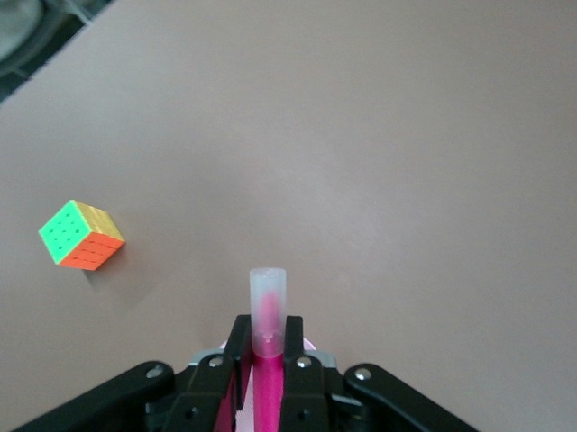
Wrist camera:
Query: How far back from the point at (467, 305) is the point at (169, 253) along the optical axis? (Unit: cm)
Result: approx. 10.3cm
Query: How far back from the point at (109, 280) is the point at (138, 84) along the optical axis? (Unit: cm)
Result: approx. 7.6cm
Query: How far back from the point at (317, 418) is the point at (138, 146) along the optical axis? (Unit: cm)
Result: approx. 41.9cm
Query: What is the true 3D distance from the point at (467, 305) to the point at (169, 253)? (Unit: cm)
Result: approx. 34.9cm
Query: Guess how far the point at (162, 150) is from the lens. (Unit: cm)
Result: approx. 49.1cm
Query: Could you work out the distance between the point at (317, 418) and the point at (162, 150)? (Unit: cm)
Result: approx. 47.0cm
